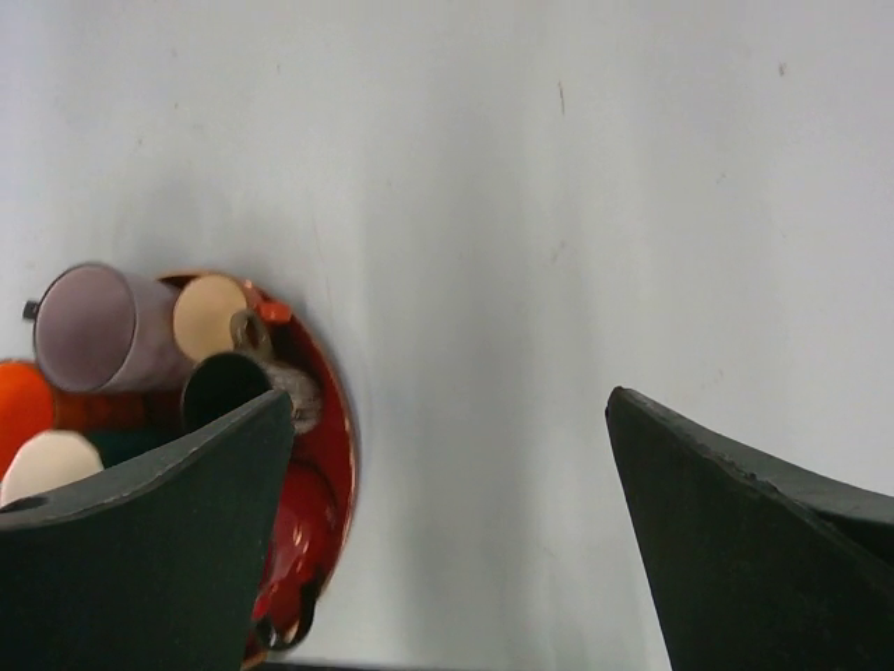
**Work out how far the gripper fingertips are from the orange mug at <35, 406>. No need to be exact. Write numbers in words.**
thirty-nine centimetres

